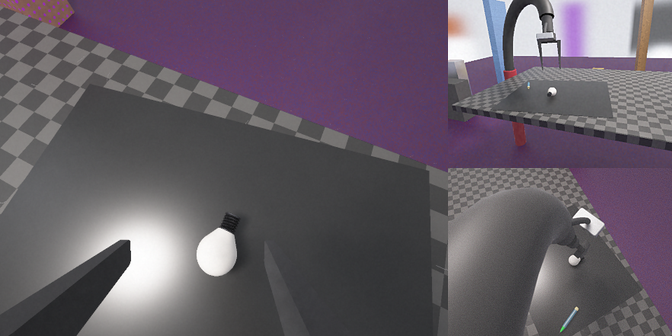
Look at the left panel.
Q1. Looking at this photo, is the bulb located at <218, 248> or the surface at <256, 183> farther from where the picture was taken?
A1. The surface at <256, 183>

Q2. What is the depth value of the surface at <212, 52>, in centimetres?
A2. 114.2cm

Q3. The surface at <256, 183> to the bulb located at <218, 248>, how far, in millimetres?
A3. 89mm

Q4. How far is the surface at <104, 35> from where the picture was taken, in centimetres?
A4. 120.9cm

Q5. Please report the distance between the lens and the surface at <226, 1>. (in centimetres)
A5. 128.4cm

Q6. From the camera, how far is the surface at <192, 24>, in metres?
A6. 1.224m

